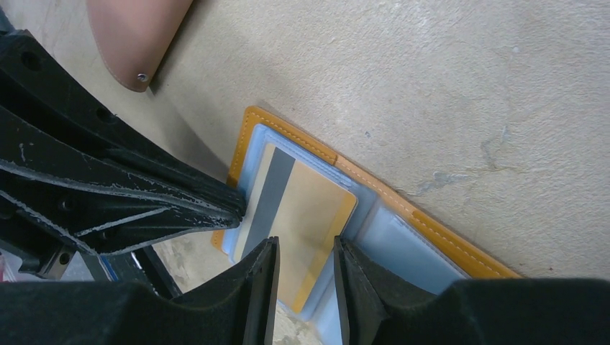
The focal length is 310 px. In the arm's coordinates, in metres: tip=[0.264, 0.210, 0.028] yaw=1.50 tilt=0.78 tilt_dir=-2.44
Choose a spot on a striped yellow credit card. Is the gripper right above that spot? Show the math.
Striped yellow credit card: pixel (301, 206)
Going straight down, the gripper lands at: (324, 240)
Gap right in the image ≈ -0.014 m
Gap up in the image ≈ 0.016 m
Image right, in the arm's axes = (cos(yaw), sin(yaw)) = (cos(1.50), sin(1.50)) = (0.071, 0.997)
Image up, in the arm's axes = (-sin(yaw), cos(yaw)) = (-0.997, 0.071)
Move = gap right * image right + gap up * image up = -0.014 * (0.071, 0.997) + 0.016 * (-0.997, 0.071) = (-0.017, -0.013) m
Target = tip + move = (0.264, 0.210) + (-0.017, -0.013) = (0.247, 0.197) m
Distance to move = sqrt((-0.017)^2 + (-0.013)^2) = 0.021 m
Lined up (within 0.02 m)? 0.021 >= 0.02, so no
